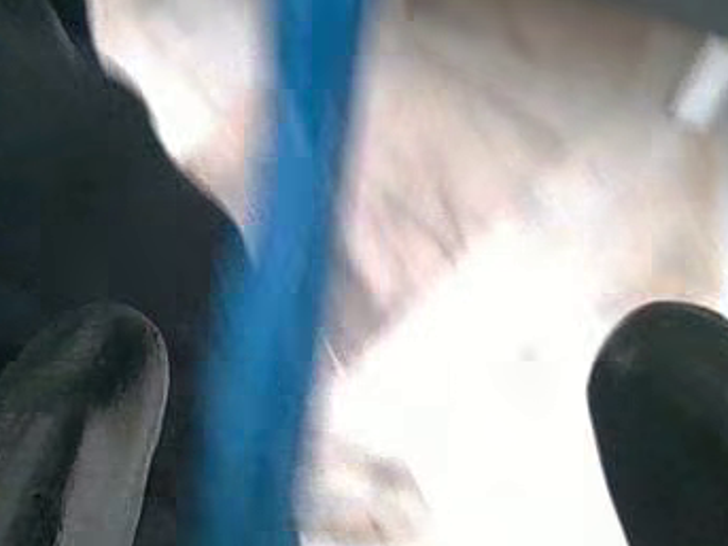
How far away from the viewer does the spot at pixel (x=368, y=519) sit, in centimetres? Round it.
73 centimetres
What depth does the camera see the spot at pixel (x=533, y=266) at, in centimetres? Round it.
85 centimetres
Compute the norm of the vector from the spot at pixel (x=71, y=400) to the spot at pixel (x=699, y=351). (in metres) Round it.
0.06 metres
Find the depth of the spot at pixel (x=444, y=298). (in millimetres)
834 millimetres
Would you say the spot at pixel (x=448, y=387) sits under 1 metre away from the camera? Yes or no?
Yes
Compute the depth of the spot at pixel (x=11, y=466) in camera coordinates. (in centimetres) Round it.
6 centimetres
